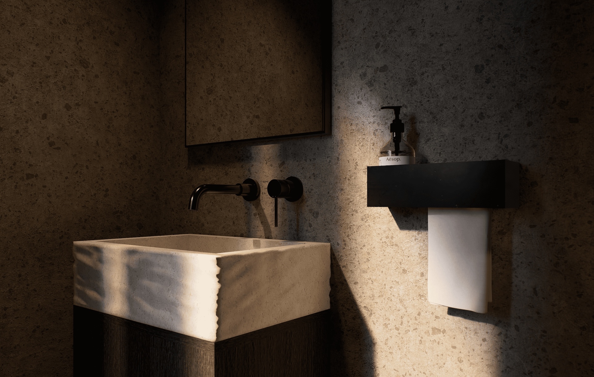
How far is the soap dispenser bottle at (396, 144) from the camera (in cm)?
100.7
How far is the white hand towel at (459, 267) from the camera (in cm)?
90.3
